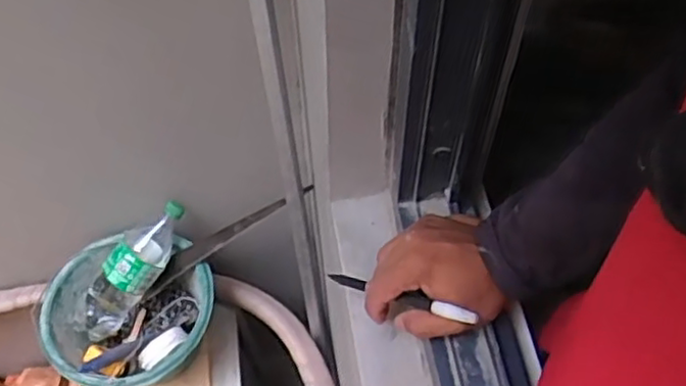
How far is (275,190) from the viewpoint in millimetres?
1212

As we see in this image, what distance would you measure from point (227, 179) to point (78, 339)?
39.2 cm

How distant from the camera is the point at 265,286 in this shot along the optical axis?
1.430 metres

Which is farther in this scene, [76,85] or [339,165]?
[76,85]

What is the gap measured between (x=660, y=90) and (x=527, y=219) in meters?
0.136

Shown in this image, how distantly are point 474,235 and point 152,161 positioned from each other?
724 millimetres

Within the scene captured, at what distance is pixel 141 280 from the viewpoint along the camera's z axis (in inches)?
46.95

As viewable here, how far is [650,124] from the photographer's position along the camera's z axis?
49.5 centimetres

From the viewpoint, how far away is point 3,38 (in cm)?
100.9

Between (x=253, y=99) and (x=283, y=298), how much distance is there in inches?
19.95

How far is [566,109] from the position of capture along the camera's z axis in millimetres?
1855

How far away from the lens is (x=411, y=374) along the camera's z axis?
2.003 ft

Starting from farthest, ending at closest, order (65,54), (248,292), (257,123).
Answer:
(248,292) > (257,123) > (65,54)

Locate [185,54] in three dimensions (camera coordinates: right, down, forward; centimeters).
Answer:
(-23.7, -20.8, 103.8)

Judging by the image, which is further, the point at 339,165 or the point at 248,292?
the point at 248,292

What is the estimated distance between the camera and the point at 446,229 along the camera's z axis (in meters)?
0.582

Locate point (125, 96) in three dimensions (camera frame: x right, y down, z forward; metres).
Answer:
(-0.342, -0.151, 1.084)

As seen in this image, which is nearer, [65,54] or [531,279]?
[531,279]

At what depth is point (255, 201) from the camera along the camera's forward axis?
1.224 m

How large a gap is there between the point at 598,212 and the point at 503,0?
0.184 metres

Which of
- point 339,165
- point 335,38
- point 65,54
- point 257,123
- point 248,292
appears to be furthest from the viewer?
point 248,292

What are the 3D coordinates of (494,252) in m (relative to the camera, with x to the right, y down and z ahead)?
(0.122, 0.048, 0.556)

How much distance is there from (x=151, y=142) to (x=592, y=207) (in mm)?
795
